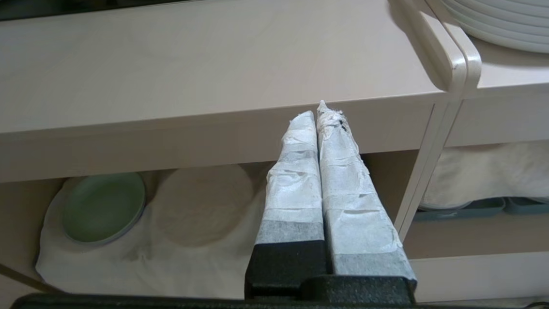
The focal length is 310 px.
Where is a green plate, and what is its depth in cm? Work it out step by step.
Pixel: (105, 204)
Endpoints: (63, 211), (144, 206)
Apparent size = sqrt((144 - 63)^2 + (211 - 206)^2) = 81 px
True size ≈ 19.3 cm
Depth = focal length * true size / apparent size = 310 * 19.3 / 81 = 73.9 cm
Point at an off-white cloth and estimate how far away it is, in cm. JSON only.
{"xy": [180, 256], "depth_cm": 64.3}
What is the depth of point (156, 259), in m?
0.650
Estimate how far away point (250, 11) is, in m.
0.416
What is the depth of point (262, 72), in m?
0.325
